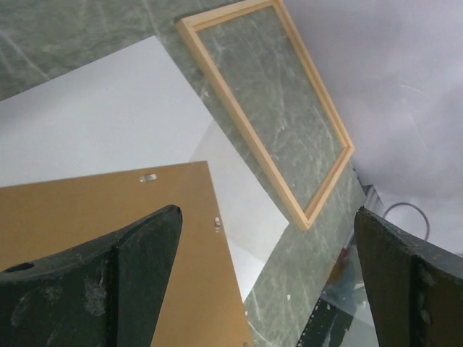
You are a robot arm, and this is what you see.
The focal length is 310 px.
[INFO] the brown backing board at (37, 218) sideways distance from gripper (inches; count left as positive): 9.5
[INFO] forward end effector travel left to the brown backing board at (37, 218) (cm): 8.1
